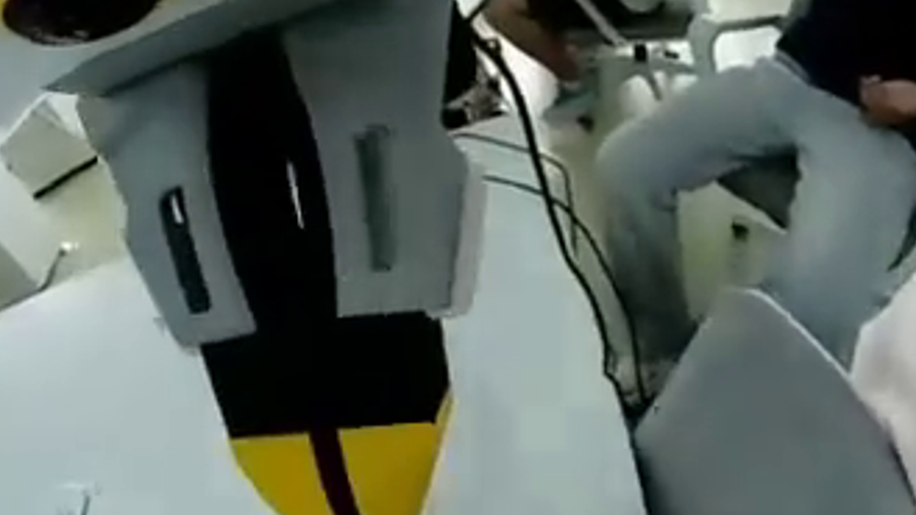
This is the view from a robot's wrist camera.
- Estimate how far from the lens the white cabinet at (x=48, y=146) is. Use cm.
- 346.2 centimeters.
